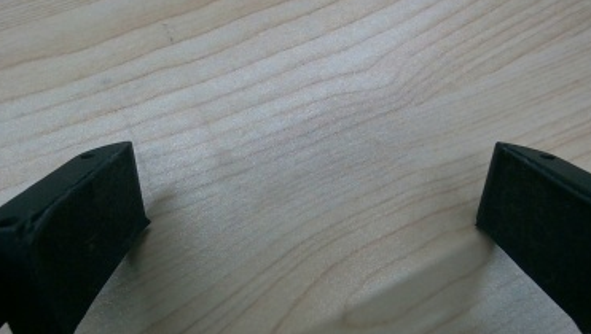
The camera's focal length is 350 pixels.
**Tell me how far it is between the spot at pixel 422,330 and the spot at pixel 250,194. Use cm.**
5.7 centimeters

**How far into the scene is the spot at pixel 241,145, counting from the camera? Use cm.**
10.4 centimeters

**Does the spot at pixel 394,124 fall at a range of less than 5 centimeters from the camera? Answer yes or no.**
no

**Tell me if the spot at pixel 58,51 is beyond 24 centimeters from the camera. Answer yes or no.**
no

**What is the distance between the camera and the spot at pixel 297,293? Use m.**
0.089 meters

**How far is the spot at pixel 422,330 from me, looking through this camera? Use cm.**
8.8 centimeters

